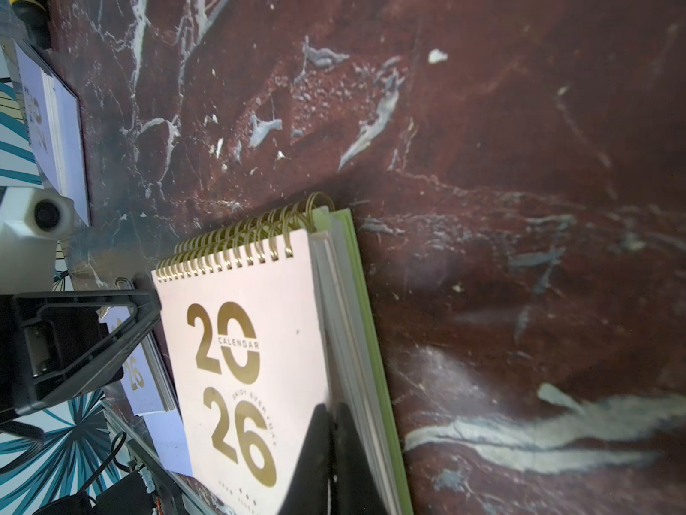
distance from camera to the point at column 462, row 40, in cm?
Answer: 8.3 centimetres.
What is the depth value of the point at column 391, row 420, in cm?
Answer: 12.5 centimetres.
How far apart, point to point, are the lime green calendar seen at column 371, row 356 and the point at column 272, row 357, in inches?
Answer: 1.6 inches.
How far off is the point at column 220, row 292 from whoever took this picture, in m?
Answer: 0.133 metres.
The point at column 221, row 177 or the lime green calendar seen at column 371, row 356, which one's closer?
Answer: The lime green calendar seen at column 371, row 356.
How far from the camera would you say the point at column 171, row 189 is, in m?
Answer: 0.209 metres.
